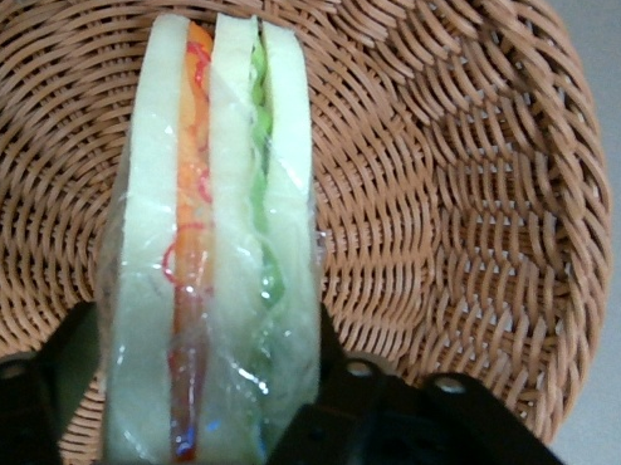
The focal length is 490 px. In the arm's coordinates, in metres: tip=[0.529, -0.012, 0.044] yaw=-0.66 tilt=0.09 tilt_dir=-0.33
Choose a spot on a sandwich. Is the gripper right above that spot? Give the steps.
Sandwich: at (214, 292)
Spot straight below the gripper: (209, 329)
Offset right in the image ≈ 0.001 m
Offset up in the image ≈ 0.028 m
Image right, in the arm's axes = (cos(yaw), sin(yaw)) = (cos(-0.66), sin(-0.66)) = (0.790, -0.613)
Image up, in the arm's axes = (-sin(yaw), cos(yaw)) = (0.613, 0.790)
Move = offset right * image right + offset up * image up = 0.001 * (0.790, -0.613) + 0.028 * (0.613, 0.790) = (0.018, 0.022) m
Goal = tip + move = (0.529, -0.012) + (0.018, 0.022) = (0.547, 0.010) m
Length of the move = sqrt(0.018^2 + 0.022^2) = 0.028 m
Lined up (within 0.02 m)? 0.028 >= 0.02, so no
